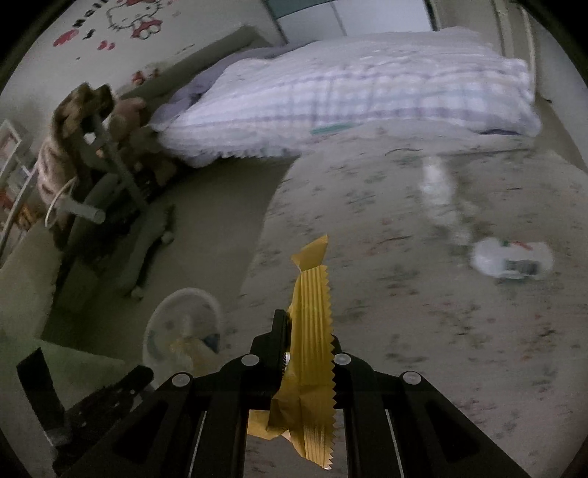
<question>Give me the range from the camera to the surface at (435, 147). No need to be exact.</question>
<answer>approximately 241 mm</answer>
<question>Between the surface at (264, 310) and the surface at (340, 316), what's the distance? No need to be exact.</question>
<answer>approximately 89 mm</answer>
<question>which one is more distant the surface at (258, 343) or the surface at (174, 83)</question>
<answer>the surface at (174, 83)</answer>
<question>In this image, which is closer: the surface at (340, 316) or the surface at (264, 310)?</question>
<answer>the surface at (340, 316)</answer>
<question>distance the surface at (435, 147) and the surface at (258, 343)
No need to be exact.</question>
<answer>approximately 317 mm</answer>
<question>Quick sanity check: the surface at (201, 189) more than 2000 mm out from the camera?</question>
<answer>no</answer>
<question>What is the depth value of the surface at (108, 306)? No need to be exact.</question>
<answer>approximately 971 mm</answer>
